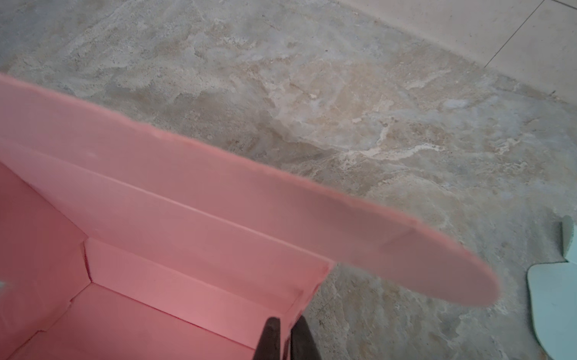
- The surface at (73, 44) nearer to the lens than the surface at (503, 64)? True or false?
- true
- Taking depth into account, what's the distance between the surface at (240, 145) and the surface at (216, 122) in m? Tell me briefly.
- Looks like 0.036m.
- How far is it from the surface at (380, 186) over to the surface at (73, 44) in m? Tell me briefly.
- Around 0.364m.
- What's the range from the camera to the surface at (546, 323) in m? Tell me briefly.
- It's about 0.212m away.
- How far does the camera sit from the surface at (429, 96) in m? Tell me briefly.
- Roughly 0.318m from the viewpoint.
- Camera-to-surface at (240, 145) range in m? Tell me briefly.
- 0.253m from the camera.
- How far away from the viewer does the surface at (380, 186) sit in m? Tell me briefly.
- 0.253m from the camera.
